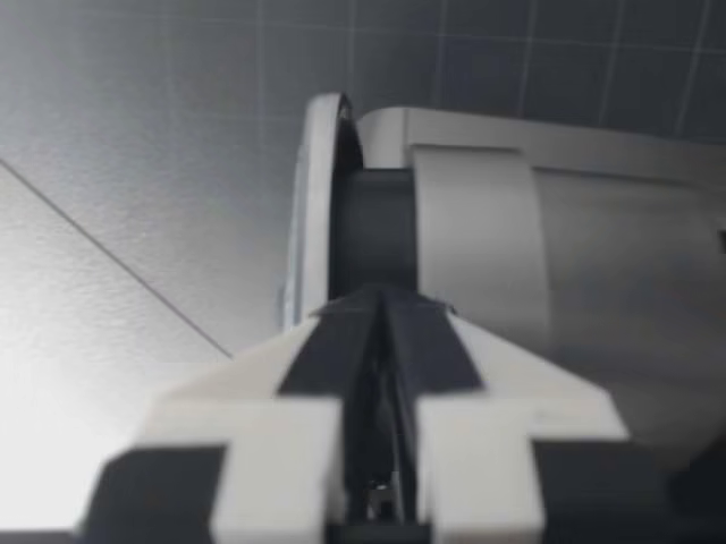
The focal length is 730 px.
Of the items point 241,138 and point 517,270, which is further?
point 241,138

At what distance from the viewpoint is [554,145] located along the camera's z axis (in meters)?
0.35

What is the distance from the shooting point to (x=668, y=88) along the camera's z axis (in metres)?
0.50

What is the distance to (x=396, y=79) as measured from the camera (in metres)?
0.50

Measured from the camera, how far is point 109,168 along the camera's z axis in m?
0.54

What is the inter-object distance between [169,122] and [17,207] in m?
0.14

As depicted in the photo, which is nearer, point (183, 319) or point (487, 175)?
point (487, 175)

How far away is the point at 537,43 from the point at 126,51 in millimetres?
283

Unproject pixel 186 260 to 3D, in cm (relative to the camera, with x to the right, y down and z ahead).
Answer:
(-15.4, -0.6, 56.0)

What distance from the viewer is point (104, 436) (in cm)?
62.5

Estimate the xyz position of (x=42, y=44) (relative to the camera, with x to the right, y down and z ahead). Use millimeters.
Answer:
(-239, -156, 504)

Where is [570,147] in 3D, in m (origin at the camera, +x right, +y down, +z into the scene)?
(0.089, -0.058, 0.351)

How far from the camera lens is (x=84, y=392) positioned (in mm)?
609

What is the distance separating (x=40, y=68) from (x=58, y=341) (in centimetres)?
21.9

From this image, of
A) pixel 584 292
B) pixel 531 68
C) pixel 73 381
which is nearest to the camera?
pixel 584 292

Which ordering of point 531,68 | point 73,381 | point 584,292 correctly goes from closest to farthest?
1. point 584,292
2. point 531,68
3. point 73,381

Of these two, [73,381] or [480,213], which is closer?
[480,213]

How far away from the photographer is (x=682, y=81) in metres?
0.50

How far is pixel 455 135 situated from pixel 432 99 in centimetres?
16.6

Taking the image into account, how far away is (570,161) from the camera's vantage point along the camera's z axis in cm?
34.9

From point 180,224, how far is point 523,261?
401 millimetres

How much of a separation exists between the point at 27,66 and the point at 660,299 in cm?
47.6

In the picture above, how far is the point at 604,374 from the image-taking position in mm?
193
